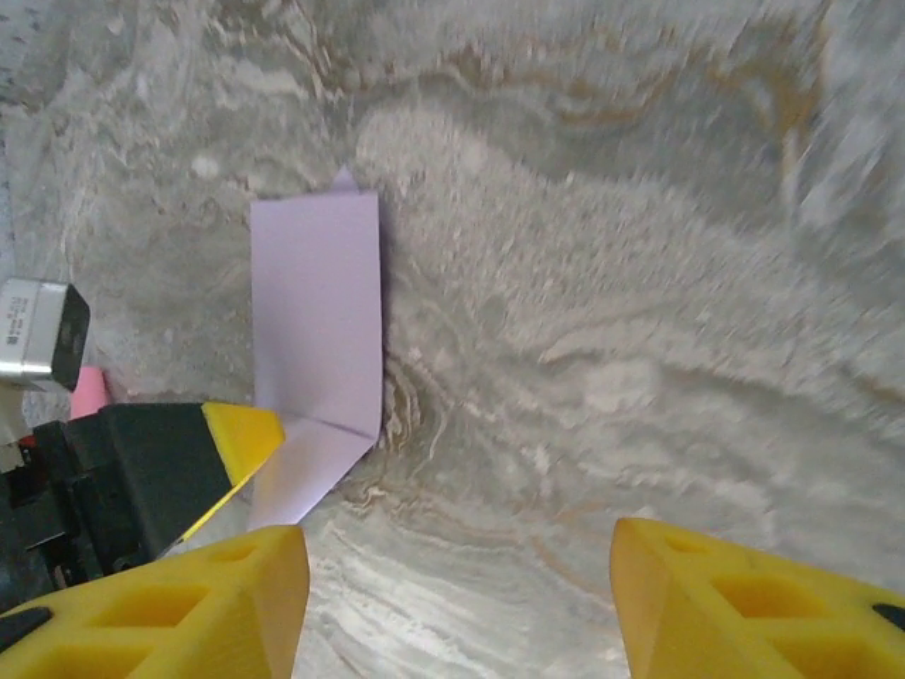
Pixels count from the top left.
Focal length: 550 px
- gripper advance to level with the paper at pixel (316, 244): 178 mm
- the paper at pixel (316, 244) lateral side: Left
